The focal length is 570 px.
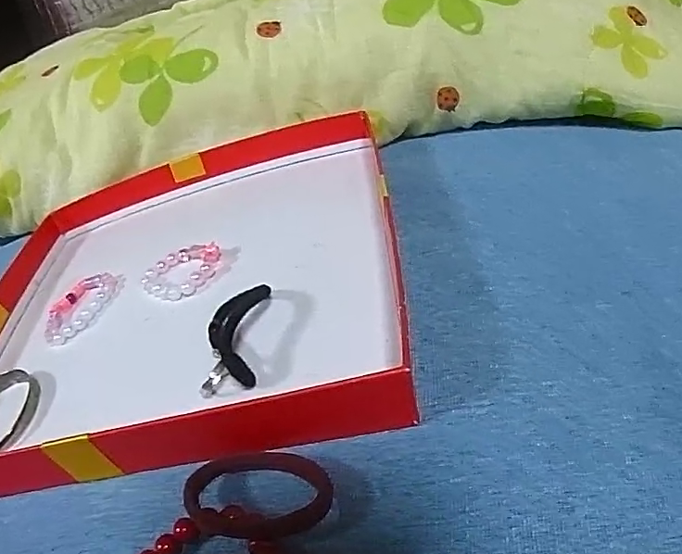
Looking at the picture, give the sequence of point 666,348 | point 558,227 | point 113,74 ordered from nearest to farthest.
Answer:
point 666,348, point 558,227, point 113,74

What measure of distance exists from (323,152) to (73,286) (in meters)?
0.197

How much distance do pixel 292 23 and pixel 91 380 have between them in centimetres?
29.6

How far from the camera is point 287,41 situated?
15.93 inches

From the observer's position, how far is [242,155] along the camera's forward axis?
41.5 centimetres

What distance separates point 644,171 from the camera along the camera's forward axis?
33.5 cm

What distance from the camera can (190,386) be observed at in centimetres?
24.6

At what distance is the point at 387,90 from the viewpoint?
39.6 centimetres

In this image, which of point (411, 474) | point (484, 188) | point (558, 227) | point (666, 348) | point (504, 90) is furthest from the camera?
point (504, 90)

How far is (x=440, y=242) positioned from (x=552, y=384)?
0.372 ft

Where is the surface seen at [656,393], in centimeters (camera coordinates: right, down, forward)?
(12.2, 3.8, 19.3)

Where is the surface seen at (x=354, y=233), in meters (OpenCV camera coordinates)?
(0.007, -0.024, 0.314)

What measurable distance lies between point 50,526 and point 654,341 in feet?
0.887

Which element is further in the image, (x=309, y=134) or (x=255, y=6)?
(x=255, y=6)

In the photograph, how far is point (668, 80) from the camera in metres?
0.363

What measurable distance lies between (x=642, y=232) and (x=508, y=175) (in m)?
0.097

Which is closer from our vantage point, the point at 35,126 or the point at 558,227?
the point at 558,227

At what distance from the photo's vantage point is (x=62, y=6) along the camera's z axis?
940mm

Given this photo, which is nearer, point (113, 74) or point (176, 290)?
point (176, 290)

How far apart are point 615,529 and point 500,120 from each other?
320 millimetres

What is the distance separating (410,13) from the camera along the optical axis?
38.1 cm

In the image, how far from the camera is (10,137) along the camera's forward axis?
0.451 m

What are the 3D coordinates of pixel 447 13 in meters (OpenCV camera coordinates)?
(0.071, -0.195, 0.376)
